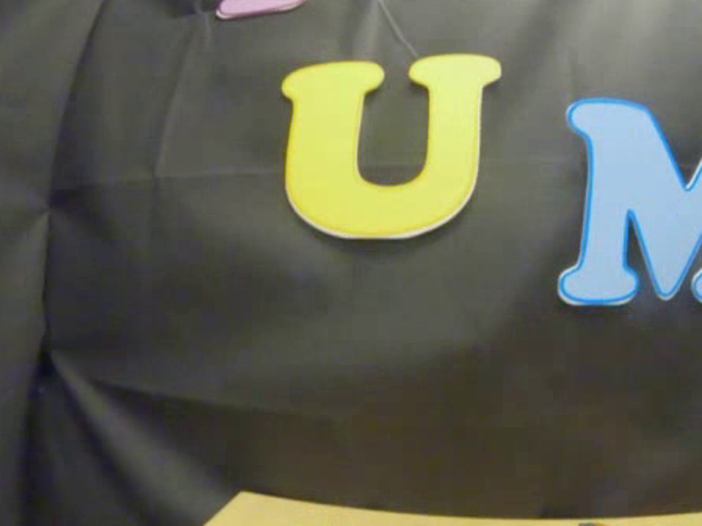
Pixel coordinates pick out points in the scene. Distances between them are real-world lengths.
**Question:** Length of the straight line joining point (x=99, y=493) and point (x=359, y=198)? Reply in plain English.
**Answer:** Approximately 805 mm.

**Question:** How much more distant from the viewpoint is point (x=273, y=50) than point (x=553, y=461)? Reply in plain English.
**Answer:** 105 mm.

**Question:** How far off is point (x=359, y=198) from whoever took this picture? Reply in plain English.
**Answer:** Depth: 658 mm.

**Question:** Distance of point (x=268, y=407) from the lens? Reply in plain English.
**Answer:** It's 698 mm away.

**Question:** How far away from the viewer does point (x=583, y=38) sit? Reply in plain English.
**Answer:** Around 573 mm.

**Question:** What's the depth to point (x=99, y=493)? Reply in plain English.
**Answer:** It's about 810 mm away.

